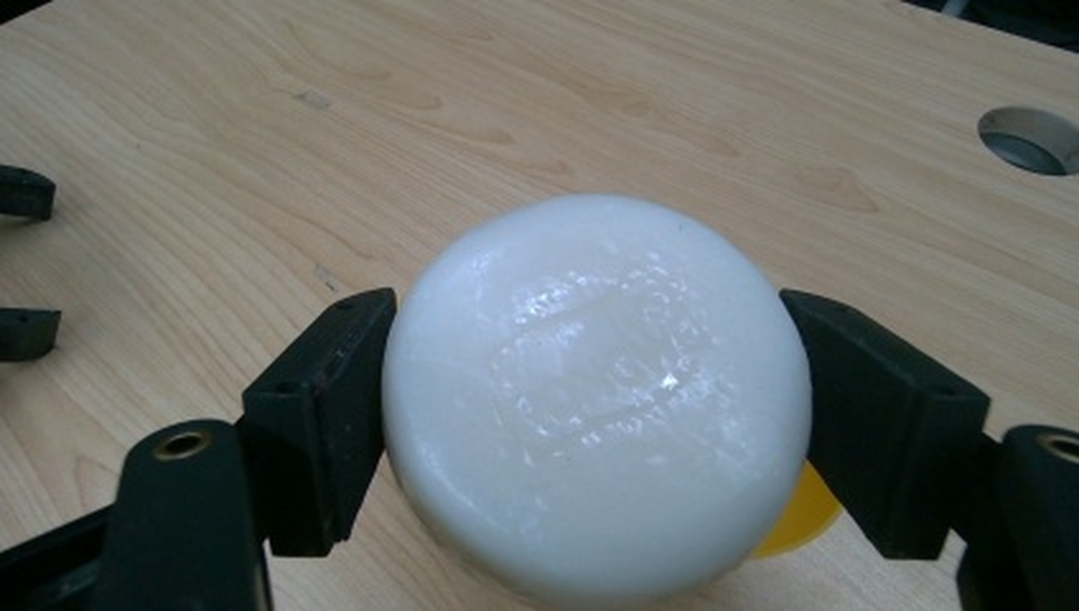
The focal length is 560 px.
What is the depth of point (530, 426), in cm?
7.2
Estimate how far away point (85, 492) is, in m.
0.193
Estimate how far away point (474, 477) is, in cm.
7.1
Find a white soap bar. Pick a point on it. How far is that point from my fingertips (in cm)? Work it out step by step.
Where the fingertips would meet: at (582, 337), depth ~ 11.2 cm
White soap bar: at (596, 375), depth ~ 7.4 cm
Ahead = object depth - fingertip depth = 7.4 - 11.2 = -3.8 cm
Right of the fingertips ~ -0.1 cm
Down from the fingertips ~ 0.3 cm
Straight-line distance = sqrt(ahead**2 + right**2 + down**2) = sqrt((-3.8)**2 + (-0.1)**2 + 0.3**2) = 3.8 cm
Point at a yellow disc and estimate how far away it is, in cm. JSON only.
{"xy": [810, 512], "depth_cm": 12.7}
